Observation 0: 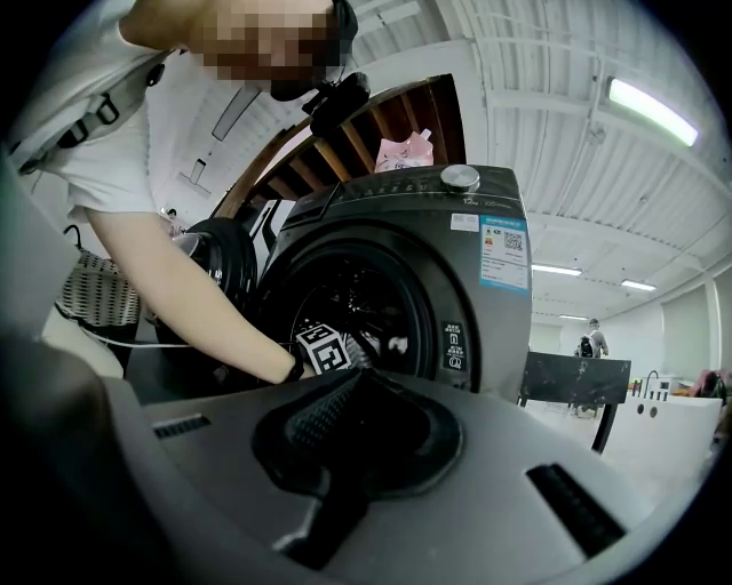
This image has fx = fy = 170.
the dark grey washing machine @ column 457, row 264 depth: 20.4 cm
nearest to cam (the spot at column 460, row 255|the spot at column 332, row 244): the spot at column 460, row 255
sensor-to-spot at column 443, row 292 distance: 20.7 cm
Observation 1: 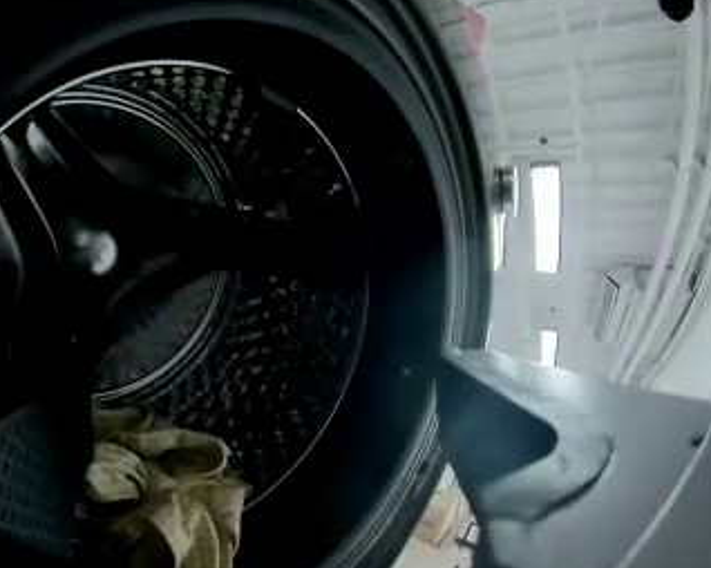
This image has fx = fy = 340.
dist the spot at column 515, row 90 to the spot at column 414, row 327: 228.5 cm
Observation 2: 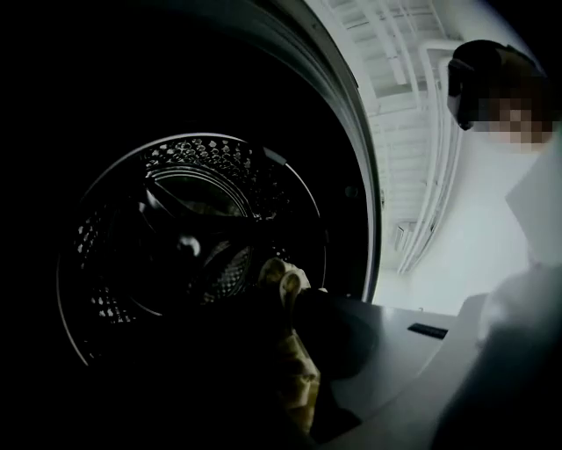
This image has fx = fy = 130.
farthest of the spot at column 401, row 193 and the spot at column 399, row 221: the spot at column 399, row 221
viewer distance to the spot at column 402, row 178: 170.9 cm
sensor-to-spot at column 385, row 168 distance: 173.7 cm
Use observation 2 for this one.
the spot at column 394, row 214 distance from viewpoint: 231.0 cm
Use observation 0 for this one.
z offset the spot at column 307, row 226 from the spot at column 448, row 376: 22.2 cm
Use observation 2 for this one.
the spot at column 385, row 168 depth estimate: 172.6 cm
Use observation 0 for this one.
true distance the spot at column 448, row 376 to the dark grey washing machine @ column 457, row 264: 13.8 cm
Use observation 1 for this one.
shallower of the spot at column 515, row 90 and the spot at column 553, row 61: the spot at column 553, row 61
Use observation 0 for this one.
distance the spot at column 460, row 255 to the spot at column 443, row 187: 13.7 cm
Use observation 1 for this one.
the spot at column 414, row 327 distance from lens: 32.2 cm
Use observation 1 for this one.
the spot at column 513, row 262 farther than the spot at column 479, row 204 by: 306.1 cm
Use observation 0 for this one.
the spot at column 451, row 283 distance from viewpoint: 20.4 cm
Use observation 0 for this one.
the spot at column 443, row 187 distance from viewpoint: 25.6 cm
